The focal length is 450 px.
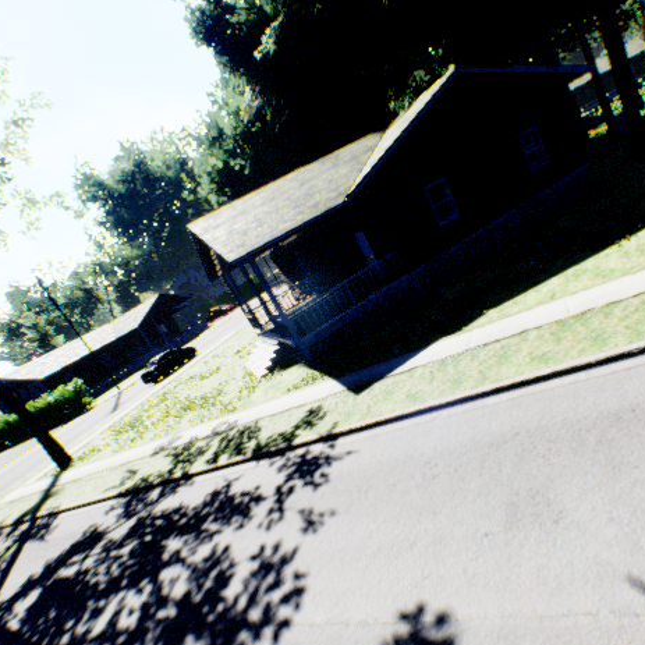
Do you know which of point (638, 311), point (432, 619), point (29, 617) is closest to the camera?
point (432, 619)

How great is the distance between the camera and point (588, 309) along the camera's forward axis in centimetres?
864

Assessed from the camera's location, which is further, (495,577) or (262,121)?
(262,121)

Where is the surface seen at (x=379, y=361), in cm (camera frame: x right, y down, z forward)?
(165, 114, 1243)

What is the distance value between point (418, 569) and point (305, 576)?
5.87 ft

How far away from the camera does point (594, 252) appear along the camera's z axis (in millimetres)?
11743

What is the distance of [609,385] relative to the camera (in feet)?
20.7

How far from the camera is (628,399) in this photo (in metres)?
5.79

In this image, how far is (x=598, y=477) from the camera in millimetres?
4858

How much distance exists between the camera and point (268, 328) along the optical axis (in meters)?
23.6

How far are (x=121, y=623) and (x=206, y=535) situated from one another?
72.9 inches

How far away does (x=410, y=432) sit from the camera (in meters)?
8.16

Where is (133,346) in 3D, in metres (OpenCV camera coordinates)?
(-24.06, 3.34, 59.94)

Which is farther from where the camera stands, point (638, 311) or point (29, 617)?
point (29, 617)

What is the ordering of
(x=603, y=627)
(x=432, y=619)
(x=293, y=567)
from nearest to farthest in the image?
(x=603, y=627) → (x=432, y=619) → (x=293, y=567)

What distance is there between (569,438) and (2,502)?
84.9 feet

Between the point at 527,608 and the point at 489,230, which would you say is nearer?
the point at 527,608

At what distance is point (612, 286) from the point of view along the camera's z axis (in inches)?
357

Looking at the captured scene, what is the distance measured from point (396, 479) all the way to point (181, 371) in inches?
1119

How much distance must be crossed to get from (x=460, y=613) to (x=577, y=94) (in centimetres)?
9560

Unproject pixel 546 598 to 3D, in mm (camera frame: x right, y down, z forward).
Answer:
(2147, 2643, 3898)

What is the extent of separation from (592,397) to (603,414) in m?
0.50

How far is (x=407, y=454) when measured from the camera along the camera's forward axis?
750cm
